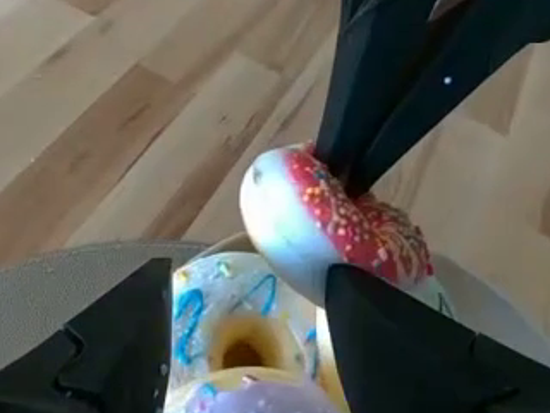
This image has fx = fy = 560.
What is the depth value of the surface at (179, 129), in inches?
12.3 in
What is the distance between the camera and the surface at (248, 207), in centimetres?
11.6 cm
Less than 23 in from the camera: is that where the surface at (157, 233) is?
yes
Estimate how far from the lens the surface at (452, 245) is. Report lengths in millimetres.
314 mm
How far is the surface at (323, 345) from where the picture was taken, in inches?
7.9 in
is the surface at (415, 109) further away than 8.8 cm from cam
yes
